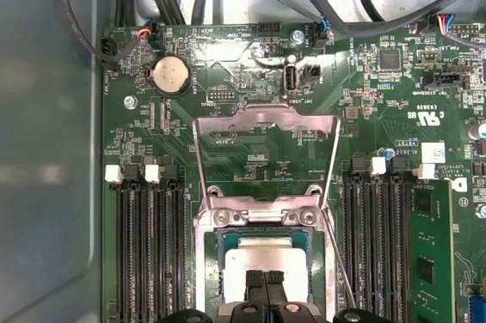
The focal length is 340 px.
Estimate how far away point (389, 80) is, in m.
0.190
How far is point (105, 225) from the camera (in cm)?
18.7
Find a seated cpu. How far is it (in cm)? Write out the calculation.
Pixel: (265, 255)
Endpoints: (222, 270), (307, 269)
Apparent size = √((307 − 222)² + (270 − 269)²) = 85 px
Actual size ≈ 4.4 cm
Depth = focal length × actual size ÷ apparent size = 340 × 4.4 ÷ 85 = 17.6 cm
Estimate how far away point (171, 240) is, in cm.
18.6
